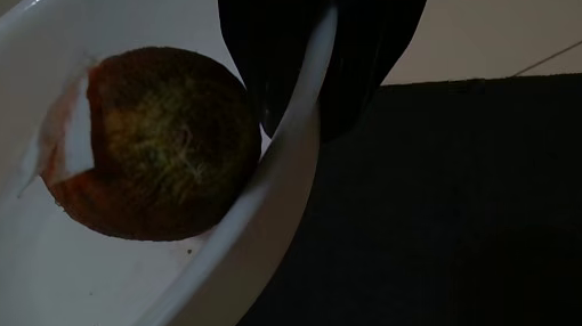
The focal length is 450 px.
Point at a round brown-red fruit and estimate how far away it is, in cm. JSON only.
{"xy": [159, 146], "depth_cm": 6.9}
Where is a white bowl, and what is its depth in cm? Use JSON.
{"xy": [39, 299], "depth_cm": 14.4}
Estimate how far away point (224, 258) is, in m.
0.063
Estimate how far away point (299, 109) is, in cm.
6.9
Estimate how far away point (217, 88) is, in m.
0.074
